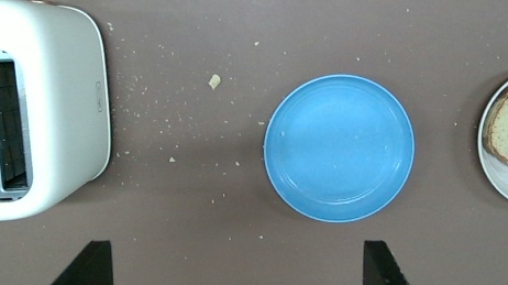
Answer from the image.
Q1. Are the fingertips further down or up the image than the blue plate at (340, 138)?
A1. Down.

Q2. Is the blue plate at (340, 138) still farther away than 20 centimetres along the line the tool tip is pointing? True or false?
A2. True.

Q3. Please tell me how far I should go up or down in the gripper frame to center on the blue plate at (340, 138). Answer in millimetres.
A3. Down 41 millimetres.

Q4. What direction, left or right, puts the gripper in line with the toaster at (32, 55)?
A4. Left.

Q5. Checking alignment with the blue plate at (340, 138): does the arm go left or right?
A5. Right.

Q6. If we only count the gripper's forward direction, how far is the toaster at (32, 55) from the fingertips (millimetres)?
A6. 250 millimetres.

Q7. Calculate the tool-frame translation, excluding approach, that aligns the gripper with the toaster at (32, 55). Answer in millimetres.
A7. Left 215 millimetres, up 72 millimetres.

